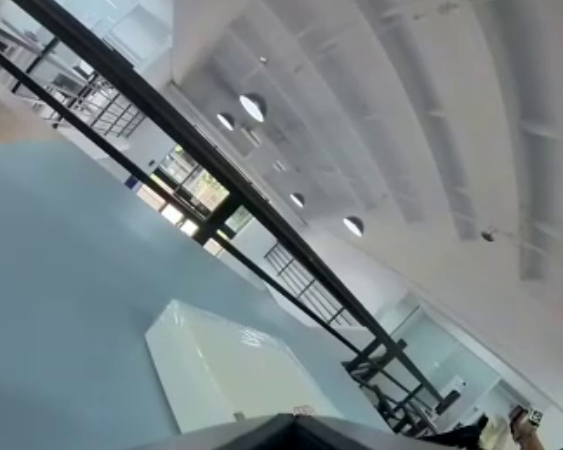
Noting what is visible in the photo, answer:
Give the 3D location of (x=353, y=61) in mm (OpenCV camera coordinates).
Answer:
(964, -2342, 3523)

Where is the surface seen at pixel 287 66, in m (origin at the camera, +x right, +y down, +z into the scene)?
(0.079, -2.650, 4.276)

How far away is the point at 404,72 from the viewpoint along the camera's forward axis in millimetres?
3048

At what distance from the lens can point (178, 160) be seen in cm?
666.3

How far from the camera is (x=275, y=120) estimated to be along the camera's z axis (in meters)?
5.489

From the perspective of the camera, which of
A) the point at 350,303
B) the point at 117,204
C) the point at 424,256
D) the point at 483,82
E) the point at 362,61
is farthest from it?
the point at 424,256

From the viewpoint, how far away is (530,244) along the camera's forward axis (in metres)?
2.836

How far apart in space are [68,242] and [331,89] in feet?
14.981

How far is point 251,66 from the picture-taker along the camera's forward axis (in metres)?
4.684

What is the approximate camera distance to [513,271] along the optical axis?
3460 millimetres

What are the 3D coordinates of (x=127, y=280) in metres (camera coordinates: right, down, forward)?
(-0.226, 0.072, 0.350)

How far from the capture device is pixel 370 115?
4.075 m

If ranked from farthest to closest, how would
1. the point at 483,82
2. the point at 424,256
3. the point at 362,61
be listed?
the point at 424,256 → the point at 362,61 → the point at 483,82

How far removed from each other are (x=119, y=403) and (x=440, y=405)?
4.329 metres

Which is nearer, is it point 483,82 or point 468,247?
point 483,82

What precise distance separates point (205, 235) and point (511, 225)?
4142 millimetres

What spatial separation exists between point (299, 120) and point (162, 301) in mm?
5242

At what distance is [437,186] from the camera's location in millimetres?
4067

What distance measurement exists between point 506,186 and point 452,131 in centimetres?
101.6

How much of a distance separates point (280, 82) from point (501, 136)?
3.559 m

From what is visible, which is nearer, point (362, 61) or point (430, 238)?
point (362, 61)

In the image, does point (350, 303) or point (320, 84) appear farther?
point (320, 84)

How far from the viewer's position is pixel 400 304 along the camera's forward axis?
15.867 feet
